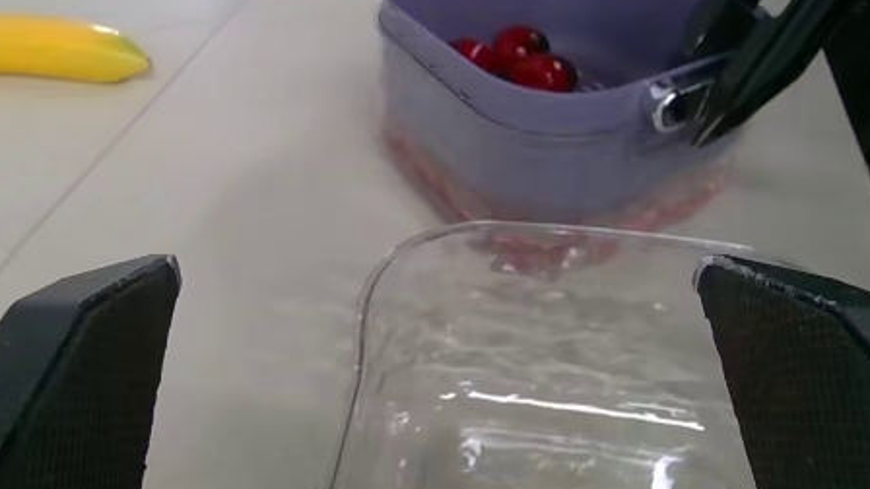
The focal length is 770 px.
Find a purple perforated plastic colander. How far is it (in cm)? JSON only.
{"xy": [536, 154], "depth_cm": 28.5}
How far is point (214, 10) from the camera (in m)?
0.523
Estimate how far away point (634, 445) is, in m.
0.260
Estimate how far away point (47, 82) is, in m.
0.451
